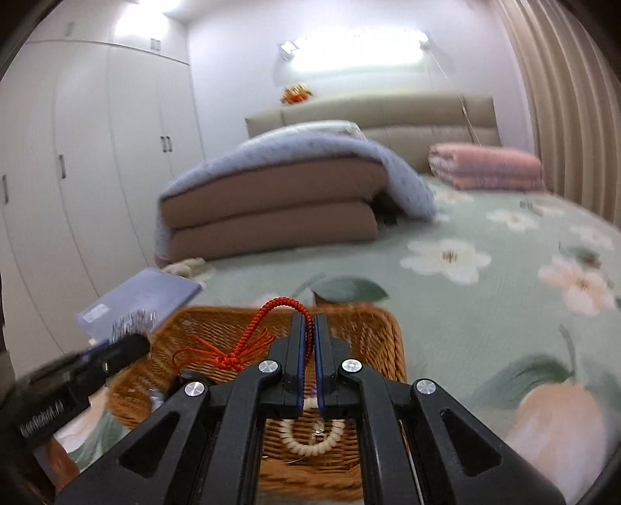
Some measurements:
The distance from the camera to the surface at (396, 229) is 62.0 cm.
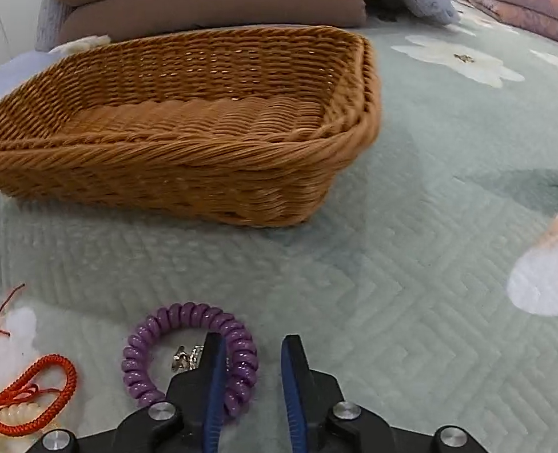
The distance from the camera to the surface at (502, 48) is 50.6 cm.
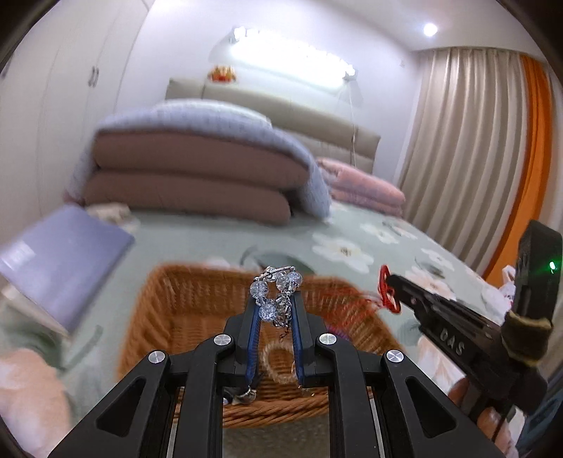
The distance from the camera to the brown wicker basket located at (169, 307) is 24.0 cm.
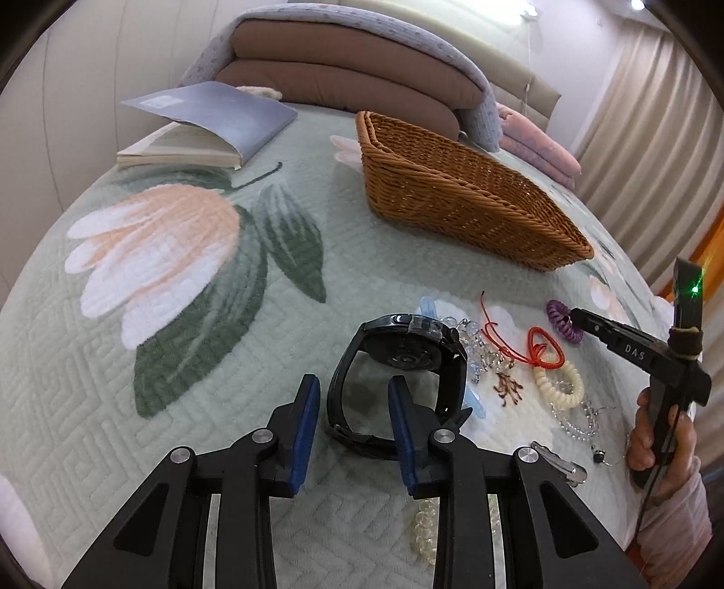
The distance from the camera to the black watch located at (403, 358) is 13.3 cm.
